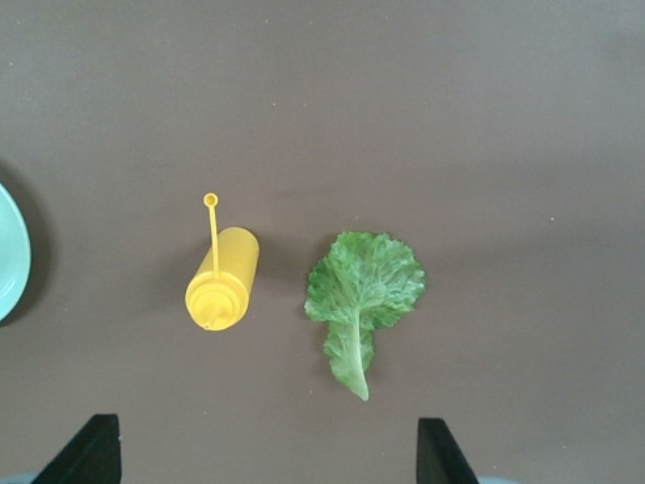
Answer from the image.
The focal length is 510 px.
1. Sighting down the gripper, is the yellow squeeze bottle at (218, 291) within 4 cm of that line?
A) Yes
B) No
B)
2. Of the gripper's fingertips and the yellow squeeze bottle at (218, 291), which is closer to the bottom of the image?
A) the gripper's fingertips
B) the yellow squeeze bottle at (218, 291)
A)
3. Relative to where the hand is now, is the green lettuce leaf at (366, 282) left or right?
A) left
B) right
B)
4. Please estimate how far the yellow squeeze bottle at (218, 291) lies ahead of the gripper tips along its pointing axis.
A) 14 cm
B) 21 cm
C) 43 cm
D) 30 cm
B)
